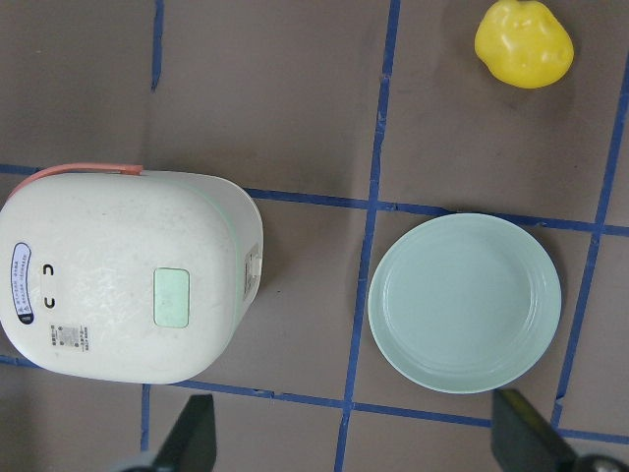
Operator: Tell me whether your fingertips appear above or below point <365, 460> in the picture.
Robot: Above.
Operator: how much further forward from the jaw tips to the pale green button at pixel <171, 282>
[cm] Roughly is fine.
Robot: 18 cm.
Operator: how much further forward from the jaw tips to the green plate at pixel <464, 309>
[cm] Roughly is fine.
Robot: 34 cm.
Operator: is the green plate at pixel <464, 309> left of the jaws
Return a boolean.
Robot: False
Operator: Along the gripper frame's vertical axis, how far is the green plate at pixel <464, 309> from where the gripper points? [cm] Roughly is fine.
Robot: Down 5 cm.
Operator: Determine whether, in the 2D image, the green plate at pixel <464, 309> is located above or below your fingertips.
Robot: Above.
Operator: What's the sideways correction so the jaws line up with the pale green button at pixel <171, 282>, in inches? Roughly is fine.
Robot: Left 5 in.
